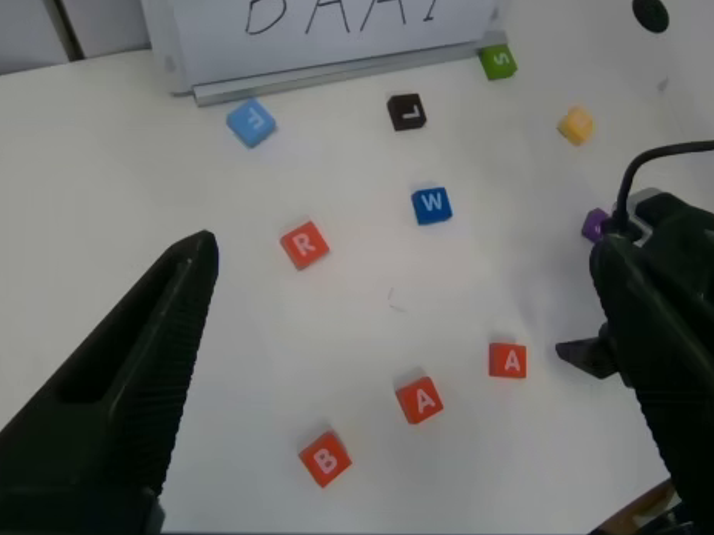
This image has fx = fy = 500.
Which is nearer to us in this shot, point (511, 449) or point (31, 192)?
Point (31, 192) is nearer the lens.

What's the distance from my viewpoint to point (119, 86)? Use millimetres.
Estimated at 415 mm.

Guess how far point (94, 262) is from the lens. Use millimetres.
Close to 380 mm.

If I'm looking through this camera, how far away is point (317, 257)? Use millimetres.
Roughly 414 mm from the viewpoint.

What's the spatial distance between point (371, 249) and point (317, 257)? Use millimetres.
Roughly 55 mm.

